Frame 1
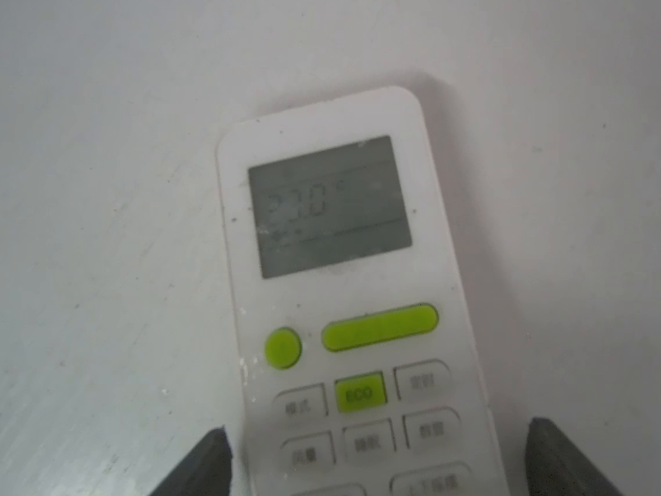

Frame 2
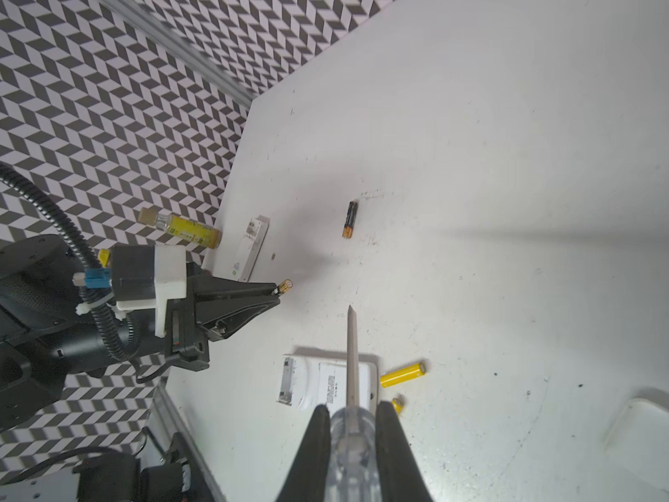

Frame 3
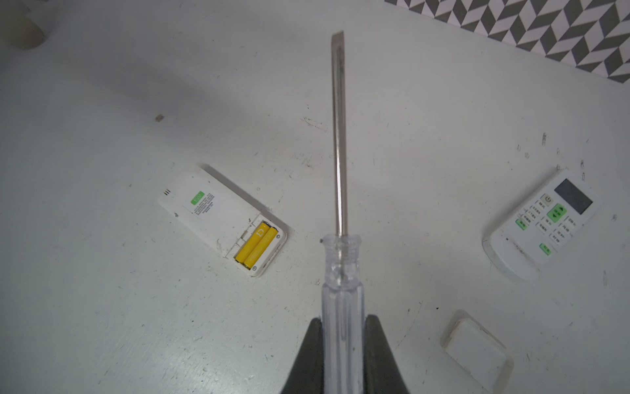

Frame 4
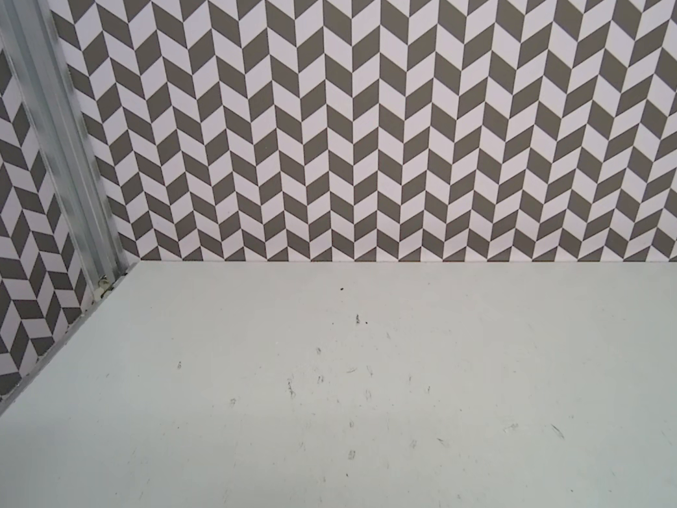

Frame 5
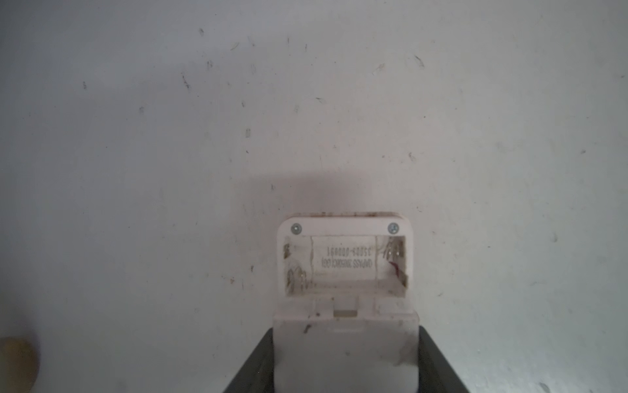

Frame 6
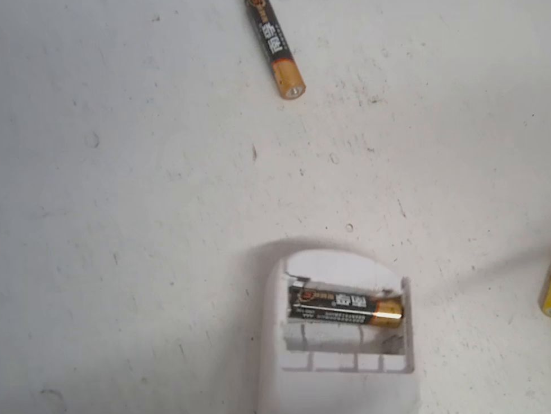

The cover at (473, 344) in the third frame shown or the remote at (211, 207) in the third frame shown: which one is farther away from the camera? the remote
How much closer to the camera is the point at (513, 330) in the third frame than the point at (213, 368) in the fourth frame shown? 122 millimeters
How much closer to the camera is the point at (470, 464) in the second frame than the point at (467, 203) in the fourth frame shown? 289 millimeters
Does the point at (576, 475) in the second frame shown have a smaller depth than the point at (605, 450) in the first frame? nope
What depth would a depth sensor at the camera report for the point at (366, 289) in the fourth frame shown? 425 millimeters
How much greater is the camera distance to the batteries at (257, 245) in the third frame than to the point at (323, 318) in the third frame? 142 millimeters
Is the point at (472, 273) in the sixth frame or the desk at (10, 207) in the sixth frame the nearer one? the desk at (10, 207) in the sixth frame
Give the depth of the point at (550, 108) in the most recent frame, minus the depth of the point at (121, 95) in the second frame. -411 millimeters
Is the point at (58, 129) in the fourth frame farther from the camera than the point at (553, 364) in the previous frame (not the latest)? yep
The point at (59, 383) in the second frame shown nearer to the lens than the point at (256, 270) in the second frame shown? yep
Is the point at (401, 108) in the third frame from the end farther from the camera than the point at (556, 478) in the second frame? yep
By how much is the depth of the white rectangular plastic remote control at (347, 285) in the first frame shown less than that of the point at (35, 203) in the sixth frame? 43 millimeters
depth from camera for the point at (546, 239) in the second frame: 194 millimeters
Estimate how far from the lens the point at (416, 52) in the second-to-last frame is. 159 millimeters
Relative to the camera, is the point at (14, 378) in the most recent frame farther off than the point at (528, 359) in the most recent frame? nope
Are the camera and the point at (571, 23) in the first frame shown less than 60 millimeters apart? nope
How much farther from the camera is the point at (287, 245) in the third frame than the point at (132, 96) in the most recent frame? 78 millimeters
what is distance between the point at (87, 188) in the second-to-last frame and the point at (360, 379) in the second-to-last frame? 233 millimeters
